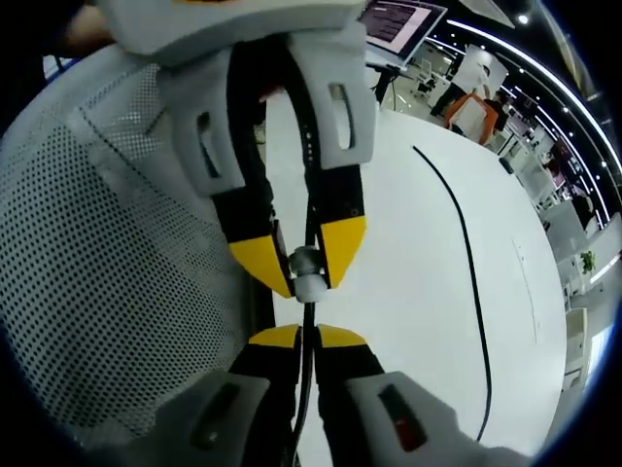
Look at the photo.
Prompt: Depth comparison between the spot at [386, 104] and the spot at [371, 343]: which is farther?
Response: the spot at [386, 104]

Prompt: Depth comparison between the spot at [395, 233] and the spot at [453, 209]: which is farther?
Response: the spot at [453, 209]

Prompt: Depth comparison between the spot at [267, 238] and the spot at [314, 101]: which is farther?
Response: the spot at [267, 238]

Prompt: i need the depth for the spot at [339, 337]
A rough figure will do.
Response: approximately 9 cm

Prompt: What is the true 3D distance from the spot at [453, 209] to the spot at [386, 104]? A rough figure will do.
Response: approximately 286 cm

